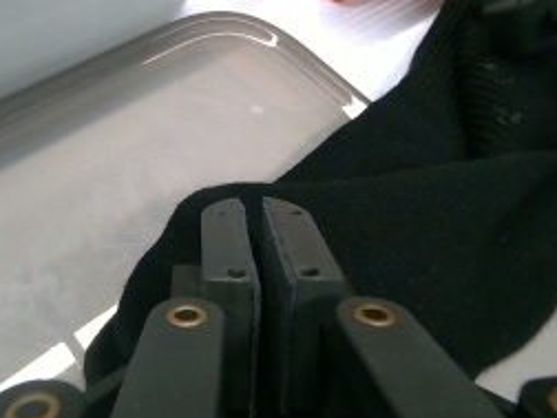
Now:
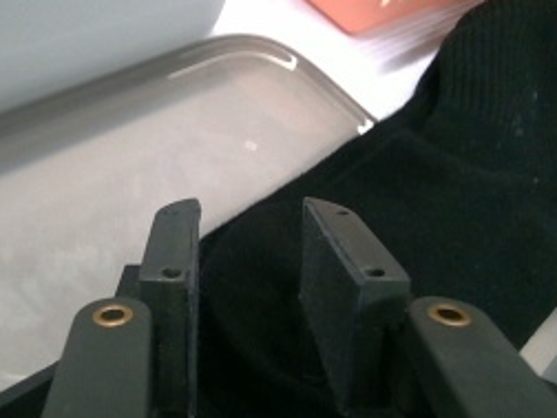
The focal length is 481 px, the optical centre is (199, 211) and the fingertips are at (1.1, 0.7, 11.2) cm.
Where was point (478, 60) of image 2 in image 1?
[470, 37]
